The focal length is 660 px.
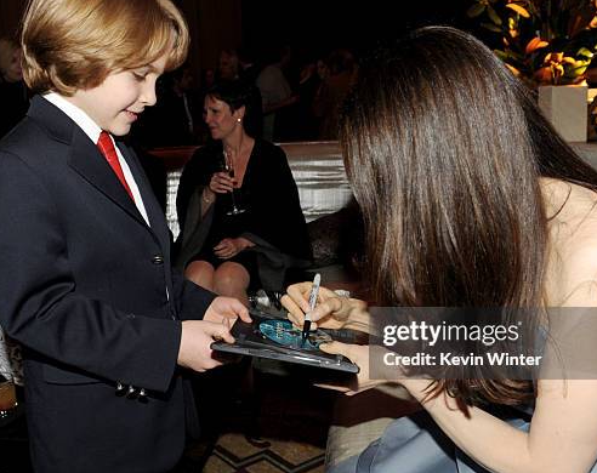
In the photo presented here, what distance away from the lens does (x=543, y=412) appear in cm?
115

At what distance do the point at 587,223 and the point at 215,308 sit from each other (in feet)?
2.94

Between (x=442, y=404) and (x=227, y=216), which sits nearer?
(x=442, y=404)

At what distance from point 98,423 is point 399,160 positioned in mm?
822

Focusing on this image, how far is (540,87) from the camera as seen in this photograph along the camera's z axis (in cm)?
250

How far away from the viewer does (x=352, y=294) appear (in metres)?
3.13

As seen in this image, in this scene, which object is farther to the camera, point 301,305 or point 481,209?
point 301,305

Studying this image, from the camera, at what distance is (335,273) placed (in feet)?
11.6

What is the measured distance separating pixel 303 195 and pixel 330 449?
2.21 metres

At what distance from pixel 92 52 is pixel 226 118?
2.22 metres

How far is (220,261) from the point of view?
10.8 ft

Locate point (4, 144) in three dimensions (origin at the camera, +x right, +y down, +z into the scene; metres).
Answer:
(-0.56, -0.17, 1.27)

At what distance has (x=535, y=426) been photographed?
3.83 ft

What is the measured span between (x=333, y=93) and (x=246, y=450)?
4728mm

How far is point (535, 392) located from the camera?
1.29 m

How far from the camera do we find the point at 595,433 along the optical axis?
1133mm

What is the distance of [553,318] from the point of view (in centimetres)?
119

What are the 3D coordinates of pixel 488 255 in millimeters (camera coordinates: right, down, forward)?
(338, 34, 1181)

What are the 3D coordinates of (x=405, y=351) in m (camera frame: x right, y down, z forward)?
(0.23, 0.25, 1.43)

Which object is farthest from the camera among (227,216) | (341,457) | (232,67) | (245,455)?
(232,67)

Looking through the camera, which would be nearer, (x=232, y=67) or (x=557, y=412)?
(x=557, y=412)

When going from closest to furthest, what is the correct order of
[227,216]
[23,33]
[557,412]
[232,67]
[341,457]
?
[557,412] → [23,33] → [341,457] → [227,216] → [232,67]

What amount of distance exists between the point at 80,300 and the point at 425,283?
0.66 meters
